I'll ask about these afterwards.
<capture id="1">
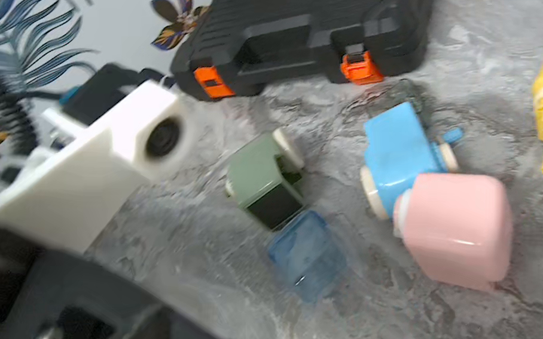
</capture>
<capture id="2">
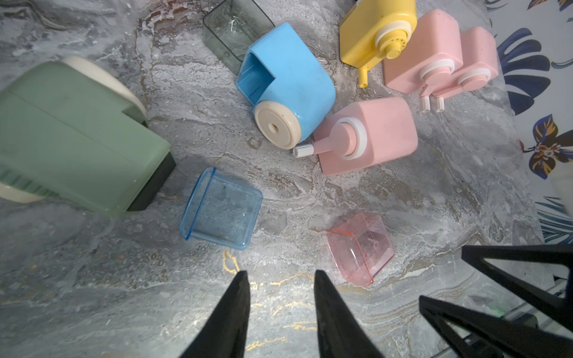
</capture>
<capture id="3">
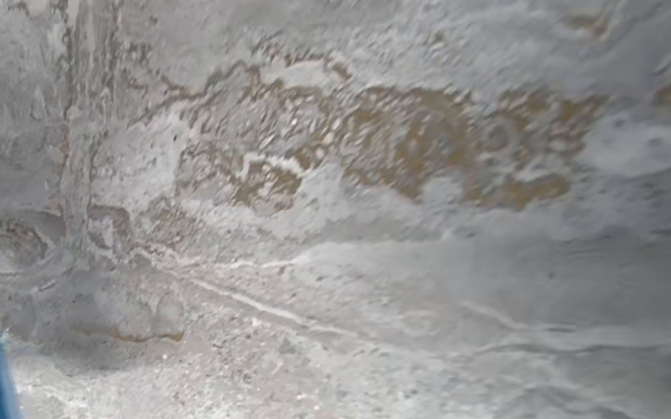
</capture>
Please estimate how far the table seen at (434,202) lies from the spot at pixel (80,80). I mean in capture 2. 40 centimetres
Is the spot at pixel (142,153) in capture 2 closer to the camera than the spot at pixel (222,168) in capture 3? Yes
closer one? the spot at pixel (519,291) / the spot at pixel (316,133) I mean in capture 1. The spot at pixel (519,291)
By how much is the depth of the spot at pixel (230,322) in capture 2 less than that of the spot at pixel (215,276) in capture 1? 39 centimetres
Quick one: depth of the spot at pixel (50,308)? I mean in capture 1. 16 centimetres
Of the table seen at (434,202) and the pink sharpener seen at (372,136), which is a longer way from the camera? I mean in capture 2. The table
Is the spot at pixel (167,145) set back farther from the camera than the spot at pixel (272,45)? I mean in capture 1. No
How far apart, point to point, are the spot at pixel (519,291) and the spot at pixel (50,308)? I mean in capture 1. 28 centimetres
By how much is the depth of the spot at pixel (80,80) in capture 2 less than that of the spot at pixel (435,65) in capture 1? 33 centimetres
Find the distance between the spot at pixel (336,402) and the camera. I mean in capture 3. 18 centimetres
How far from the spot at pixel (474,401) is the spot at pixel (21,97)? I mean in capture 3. 22 centimetres
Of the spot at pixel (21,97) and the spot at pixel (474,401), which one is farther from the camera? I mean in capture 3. The spot at pixel (21,97)
